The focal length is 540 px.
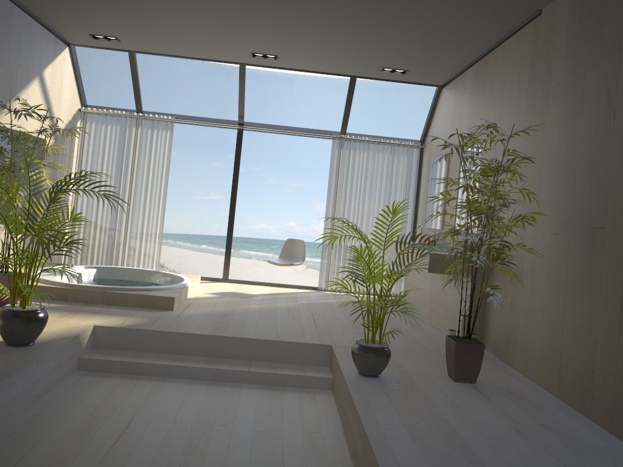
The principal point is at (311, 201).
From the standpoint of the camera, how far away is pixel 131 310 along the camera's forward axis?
479cm

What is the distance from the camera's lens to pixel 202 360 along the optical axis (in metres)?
4.05

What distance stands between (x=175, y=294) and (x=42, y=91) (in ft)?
9.04

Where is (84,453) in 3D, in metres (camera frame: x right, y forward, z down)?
(-1.10, 2.62, 1.23)

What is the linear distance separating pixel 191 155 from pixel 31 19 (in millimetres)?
11553

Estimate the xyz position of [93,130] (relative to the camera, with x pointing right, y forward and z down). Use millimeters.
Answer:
(-2835, 7001, -920)

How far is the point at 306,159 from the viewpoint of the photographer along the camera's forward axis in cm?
1751

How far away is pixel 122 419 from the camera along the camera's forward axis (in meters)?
3.07

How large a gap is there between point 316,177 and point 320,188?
1.23 feet

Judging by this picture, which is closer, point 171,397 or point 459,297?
point 171,397

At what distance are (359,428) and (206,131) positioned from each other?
49.9 feet

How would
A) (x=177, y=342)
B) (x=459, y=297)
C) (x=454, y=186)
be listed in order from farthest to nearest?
(x=454, y=186) → (x=459, y=297) → (x=177, y=342)

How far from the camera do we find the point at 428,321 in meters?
5.69

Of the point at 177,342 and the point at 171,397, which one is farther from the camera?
the point at 177,342

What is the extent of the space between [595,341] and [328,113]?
14958 millimetres

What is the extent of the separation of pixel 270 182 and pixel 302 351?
1345 cm

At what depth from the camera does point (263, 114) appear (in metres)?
17.5

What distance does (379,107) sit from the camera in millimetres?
17381

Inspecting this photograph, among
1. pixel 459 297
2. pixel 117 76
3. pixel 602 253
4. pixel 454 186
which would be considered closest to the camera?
pixel 602 253

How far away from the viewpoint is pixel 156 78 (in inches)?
651

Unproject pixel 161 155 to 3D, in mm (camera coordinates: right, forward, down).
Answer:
(-1955, 7021, -590)

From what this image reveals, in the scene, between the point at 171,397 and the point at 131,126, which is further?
the point at 131,126

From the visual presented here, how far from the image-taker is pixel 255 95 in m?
17.5
